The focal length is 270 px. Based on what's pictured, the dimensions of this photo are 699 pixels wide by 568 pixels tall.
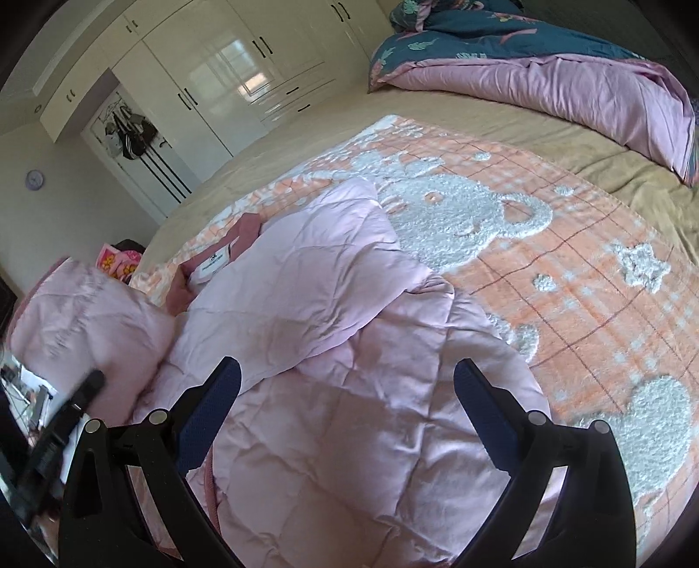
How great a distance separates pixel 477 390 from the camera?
84 mm

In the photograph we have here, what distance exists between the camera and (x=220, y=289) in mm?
292

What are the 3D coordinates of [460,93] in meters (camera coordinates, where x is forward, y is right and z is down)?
(0.543, 0.309, -0.529)

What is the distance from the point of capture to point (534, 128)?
310 mm

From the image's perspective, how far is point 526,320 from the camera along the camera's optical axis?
0.546 ft

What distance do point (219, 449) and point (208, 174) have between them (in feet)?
8.658

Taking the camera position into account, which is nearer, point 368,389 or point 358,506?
point 358,506

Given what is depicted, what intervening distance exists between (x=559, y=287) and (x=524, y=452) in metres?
0.168

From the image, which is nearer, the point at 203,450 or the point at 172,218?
the point at 203,450

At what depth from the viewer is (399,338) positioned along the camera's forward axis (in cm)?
17.9

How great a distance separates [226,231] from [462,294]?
528 millimetres

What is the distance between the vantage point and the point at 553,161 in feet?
0.805

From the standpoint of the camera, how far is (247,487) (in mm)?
158

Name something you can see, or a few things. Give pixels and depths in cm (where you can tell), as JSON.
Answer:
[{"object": "pale pink quilted jacket", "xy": [350, 437], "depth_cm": 15.6}, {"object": "orange checked blanket", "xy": [590, 306]}, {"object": "tan bedsheet", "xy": [481, 118], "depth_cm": 40.2}]

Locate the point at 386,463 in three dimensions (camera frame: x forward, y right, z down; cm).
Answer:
(13.2, 2.3, 10.4)

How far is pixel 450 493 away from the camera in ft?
0.330

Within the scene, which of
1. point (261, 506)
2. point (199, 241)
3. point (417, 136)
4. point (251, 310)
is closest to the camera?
point (261, 506)

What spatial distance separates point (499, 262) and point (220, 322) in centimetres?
27.3
